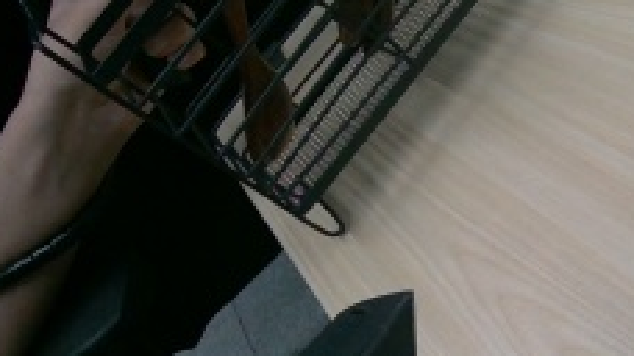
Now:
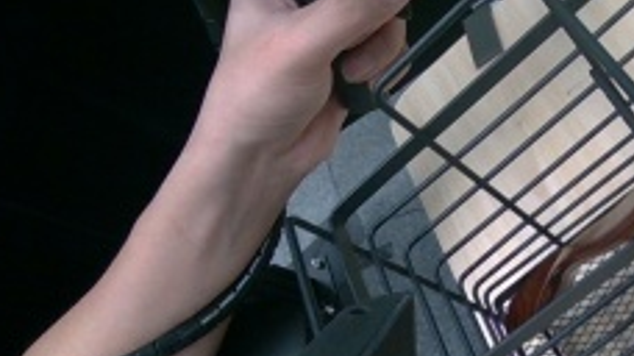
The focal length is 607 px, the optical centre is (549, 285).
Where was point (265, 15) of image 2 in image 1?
out of view
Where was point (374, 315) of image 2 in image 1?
on the gripper
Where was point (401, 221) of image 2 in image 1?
out of view
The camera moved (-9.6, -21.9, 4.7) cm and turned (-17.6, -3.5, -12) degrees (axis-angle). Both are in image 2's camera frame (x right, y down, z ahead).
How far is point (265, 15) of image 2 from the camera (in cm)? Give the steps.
Same point in image 1: out of view, so can't triangulate
Depth ≈ 25.2 cm
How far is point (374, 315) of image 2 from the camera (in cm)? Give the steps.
Same point in image 1: it moves with the camera, so can't triangulate
Depth ≈ 9.2 cm
